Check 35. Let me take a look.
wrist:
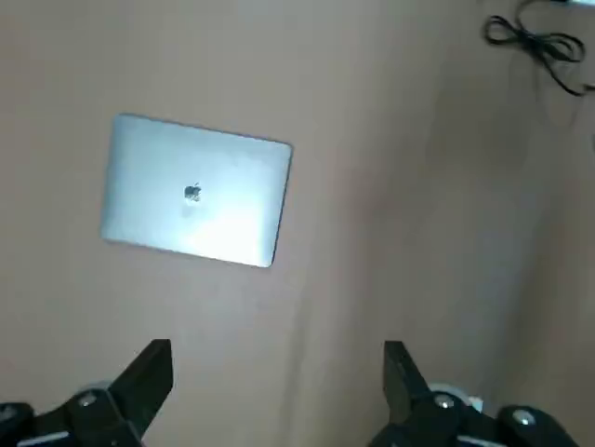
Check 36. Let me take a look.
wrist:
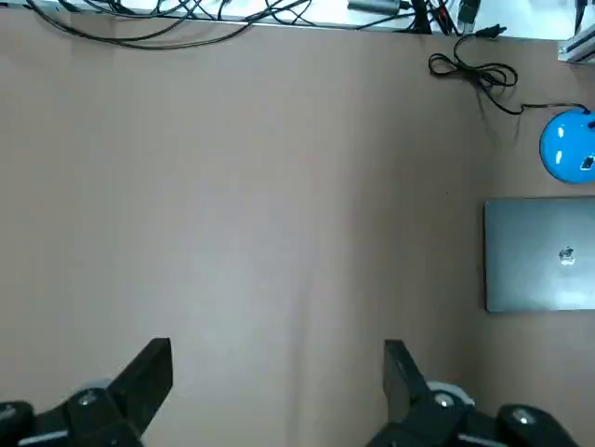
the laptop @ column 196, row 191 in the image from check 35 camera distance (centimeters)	61
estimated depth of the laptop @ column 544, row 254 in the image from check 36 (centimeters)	68
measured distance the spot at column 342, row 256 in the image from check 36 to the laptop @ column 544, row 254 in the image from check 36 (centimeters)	38
